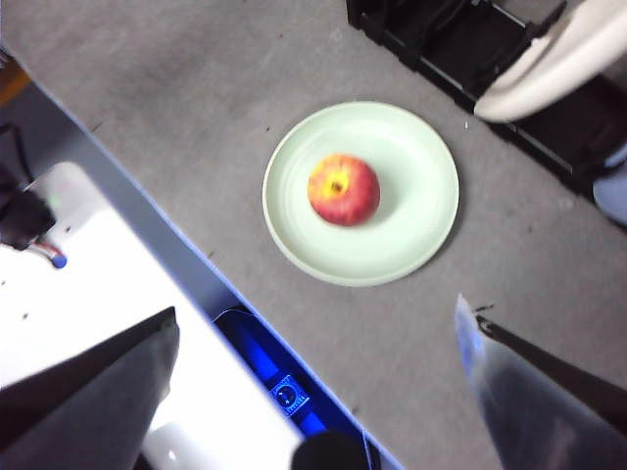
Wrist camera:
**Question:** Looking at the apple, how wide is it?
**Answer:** Around 2.7 inches

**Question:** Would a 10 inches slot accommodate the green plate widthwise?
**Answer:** Yes

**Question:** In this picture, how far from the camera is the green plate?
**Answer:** Around 17.7 inches

